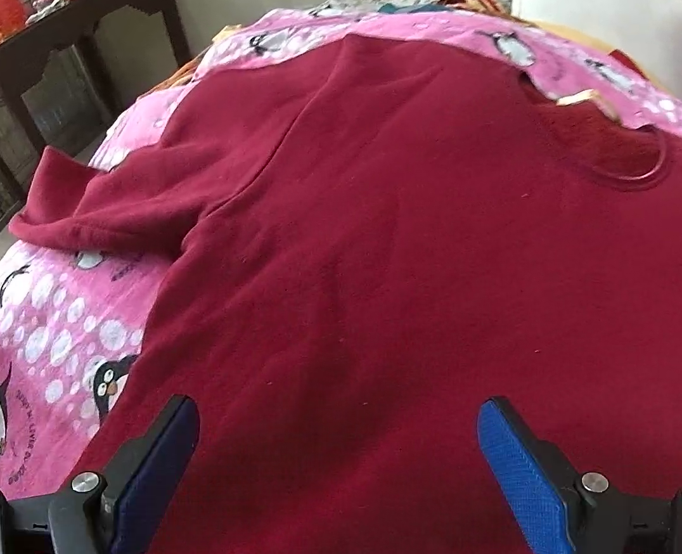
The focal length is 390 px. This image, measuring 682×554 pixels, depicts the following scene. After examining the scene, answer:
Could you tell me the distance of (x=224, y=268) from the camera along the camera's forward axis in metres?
0.171

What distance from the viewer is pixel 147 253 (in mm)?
205

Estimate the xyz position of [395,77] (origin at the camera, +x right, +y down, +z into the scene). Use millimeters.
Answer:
(30, -111, 195)

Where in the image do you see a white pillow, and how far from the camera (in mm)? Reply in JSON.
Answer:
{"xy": [608, 18], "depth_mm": 415}

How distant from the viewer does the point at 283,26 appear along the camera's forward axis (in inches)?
17.14

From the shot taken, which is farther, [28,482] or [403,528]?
[28,482]

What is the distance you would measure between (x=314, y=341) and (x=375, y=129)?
10.7 centimetres

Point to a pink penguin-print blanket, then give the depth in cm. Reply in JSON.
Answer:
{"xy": [31, 328], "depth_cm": 18.5}

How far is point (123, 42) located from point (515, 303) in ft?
7.236

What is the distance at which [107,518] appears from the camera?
0.185ft

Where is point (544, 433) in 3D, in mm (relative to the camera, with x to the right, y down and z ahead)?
(74, 56, 120)

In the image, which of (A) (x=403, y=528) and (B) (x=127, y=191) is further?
(B) (x=127, y=191)

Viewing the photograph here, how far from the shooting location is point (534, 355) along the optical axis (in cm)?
13.2

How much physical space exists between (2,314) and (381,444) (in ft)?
0.847

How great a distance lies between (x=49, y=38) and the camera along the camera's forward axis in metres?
0.861

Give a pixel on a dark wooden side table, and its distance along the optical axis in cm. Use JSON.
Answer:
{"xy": [75, 18], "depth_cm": 91.4}

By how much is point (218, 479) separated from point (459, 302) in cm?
11.5

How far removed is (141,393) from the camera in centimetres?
15.3

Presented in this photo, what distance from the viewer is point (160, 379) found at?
155 millimetres

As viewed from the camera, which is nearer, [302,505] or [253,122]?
[302,505]
